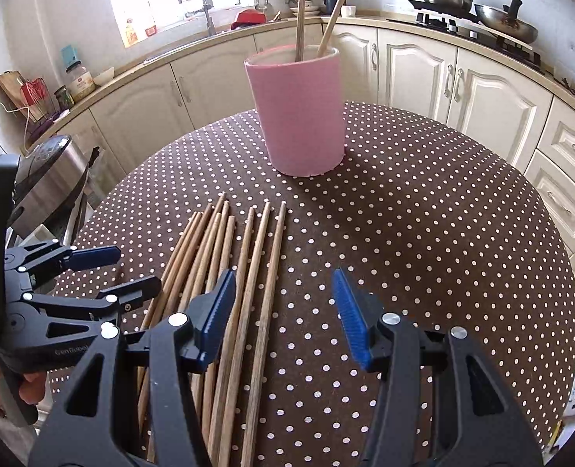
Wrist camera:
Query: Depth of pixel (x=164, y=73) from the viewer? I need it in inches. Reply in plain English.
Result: Pixel (x=164, y=73) is at a depth of 33.5 inches.
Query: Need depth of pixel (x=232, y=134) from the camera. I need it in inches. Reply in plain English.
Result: Pixel (x=232, y=134) lies at roughly 12.7 inches from the camera.
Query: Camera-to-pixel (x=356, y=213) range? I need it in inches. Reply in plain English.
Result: Measured from the camera, pixel (x=356, y=213) is 8.2 inches away.
